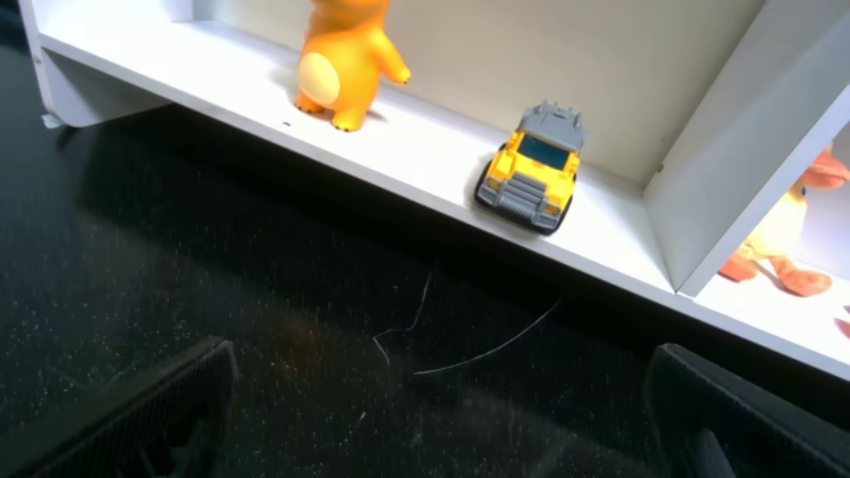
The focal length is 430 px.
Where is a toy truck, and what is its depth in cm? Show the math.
Position in the image: (526, 183)
Edges: (502, 144), (575, 181)
Size in the image = √((575 - 502)² + (181 - 144)²) = 82 px
Physical size ≈ 5.4 cm
Depth = focal length × physical size / size in the image = 430 × 5.4 / 82 = 28.3 cm
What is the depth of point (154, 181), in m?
0.385
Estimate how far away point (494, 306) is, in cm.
37.7
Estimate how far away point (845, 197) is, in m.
0.362
